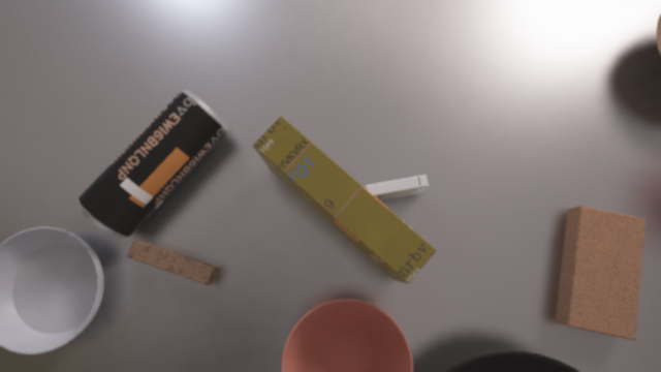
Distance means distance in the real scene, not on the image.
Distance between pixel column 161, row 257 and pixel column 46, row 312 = 119 mm
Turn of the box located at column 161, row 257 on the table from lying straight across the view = 18 deg
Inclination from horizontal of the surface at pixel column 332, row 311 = 61 deg
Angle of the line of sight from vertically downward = 10 deg
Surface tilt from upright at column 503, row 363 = 49 deg
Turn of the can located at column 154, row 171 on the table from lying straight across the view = 49 deg
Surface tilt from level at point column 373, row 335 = 49 deg
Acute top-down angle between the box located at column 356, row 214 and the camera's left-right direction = 42 deg
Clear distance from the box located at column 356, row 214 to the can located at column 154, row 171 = 49 mm
